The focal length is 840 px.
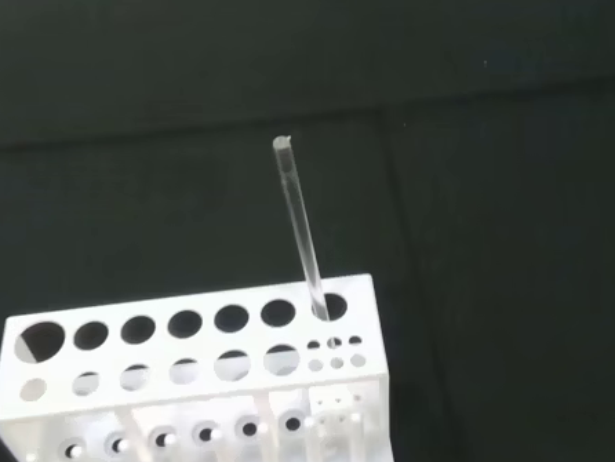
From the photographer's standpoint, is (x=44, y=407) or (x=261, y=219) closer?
(x=44, y=407)

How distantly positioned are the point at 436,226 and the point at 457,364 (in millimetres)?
123

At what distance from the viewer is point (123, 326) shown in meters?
0.51

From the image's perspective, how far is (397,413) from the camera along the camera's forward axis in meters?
0.56

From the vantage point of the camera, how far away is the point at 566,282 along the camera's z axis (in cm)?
61.6

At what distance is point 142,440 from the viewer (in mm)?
511

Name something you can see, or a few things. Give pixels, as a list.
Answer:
- white test tube rack (196, 404)
- clear glass rod (301, 226)

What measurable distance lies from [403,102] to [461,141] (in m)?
0.07

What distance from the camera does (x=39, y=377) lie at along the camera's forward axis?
19.43 inches

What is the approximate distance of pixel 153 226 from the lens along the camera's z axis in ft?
2.23

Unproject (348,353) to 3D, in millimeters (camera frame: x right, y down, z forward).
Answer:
(23, 71, 487)

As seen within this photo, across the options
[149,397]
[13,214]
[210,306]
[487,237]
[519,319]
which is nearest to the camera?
[149,397]

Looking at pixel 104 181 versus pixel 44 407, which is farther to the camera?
pixel 104 181

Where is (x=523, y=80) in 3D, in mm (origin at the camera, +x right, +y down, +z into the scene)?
(194, -135, 758)

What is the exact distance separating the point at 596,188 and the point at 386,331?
0.21m

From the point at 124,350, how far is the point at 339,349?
0.13 metres

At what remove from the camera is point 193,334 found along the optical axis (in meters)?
0.54

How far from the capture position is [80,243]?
673mm
